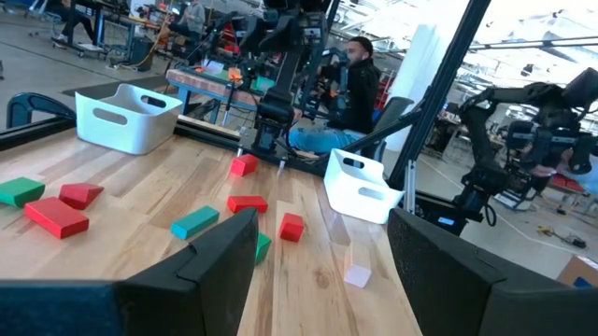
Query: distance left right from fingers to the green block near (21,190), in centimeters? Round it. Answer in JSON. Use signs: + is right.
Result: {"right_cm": -33}
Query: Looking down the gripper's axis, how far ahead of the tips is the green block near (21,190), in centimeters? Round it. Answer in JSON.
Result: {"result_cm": 21}
